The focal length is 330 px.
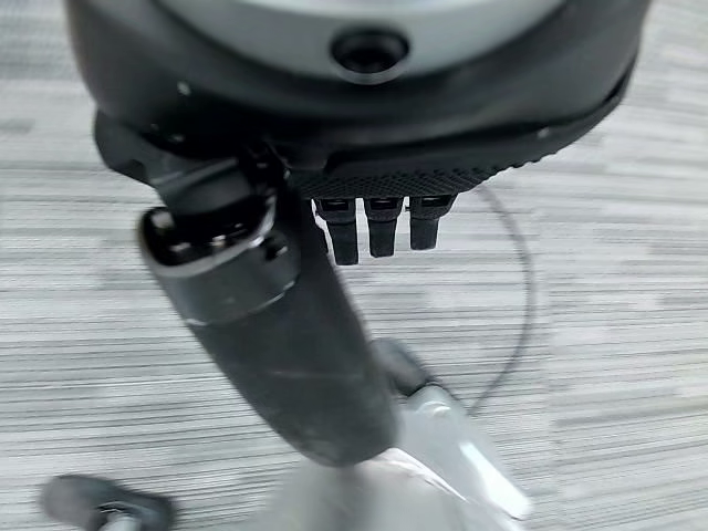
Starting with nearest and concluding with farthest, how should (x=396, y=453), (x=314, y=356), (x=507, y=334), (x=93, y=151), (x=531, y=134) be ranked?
(x=531, y=134), (x=314, y=356), (x=396, y=453), (x=93, y=151), (x=507, y=334)

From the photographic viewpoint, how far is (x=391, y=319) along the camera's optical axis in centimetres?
55.1

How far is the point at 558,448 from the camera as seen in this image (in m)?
0.586

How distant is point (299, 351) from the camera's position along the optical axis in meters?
0.081

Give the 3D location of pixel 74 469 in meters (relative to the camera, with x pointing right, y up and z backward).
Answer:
(-0.397, -0.275, -0.469)

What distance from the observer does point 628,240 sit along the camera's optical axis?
0.639 metres

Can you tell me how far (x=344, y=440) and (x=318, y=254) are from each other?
0.240ft

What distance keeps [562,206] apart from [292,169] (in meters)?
0.696

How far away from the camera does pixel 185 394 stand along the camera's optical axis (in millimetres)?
505

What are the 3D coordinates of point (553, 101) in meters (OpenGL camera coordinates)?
(0.031, 0.027, -0.051)

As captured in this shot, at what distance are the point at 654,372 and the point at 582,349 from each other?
16.2 centimetres

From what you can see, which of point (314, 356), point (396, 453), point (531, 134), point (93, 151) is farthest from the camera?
point (93, 151)

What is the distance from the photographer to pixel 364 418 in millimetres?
113

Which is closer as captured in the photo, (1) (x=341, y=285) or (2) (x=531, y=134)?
(2) (x=531, y=134)

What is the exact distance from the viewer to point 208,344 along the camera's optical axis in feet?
0.241

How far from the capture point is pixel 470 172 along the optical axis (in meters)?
0.070

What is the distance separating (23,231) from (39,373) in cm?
20.2

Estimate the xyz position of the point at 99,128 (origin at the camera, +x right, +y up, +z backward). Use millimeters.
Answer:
(-43, 25, -57)

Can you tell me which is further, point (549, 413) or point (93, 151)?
point (549, 413)

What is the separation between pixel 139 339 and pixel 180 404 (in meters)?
0.115

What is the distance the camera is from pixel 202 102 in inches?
1.88

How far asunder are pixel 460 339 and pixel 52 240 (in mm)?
639
